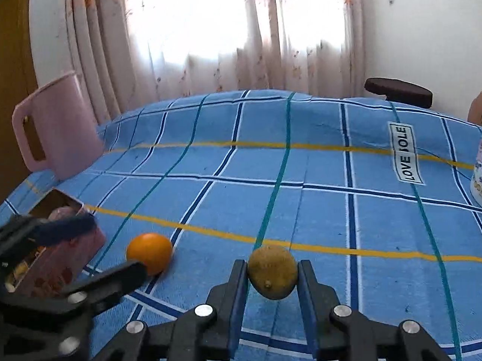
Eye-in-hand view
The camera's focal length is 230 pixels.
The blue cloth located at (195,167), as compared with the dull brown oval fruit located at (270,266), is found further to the left in the image.
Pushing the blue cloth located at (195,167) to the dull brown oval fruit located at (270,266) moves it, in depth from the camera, closer
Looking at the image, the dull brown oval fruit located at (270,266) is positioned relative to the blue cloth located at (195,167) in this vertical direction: down.
